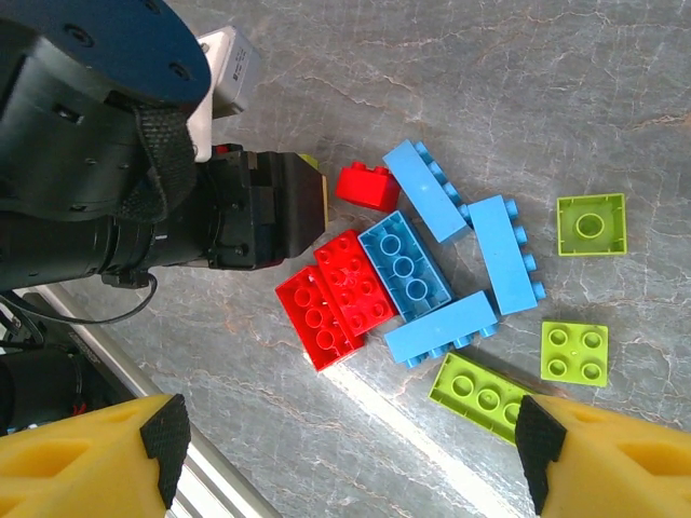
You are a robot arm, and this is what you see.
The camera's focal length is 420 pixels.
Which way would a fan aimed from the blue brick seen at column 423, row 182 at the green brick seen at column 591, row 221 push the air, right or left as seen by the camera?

right

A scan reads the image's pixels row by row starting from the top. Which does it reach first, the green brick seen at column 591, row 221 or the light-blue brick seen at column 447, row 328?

the green brick

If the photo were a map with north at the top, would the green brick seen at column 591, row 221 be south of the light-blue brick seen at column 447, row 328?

no

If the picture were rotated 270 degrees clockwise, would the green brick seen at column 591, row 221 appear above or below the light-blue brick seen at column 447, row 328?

above

